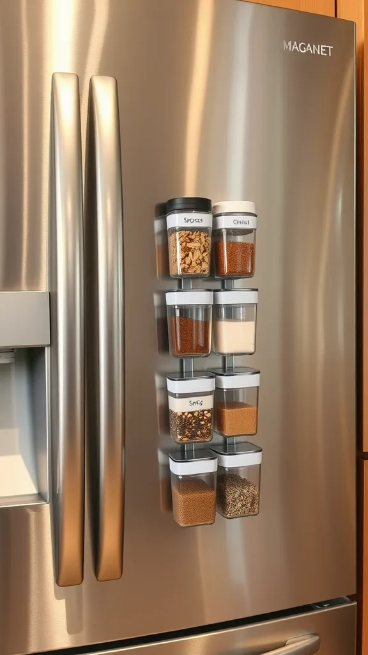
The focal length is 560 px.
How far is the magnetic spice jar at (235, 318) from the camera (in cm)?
78.1
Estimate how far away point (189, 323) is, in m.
0.751
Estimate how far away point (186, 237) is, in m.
0.742
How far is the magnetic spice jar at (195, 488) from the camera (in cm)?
76.5
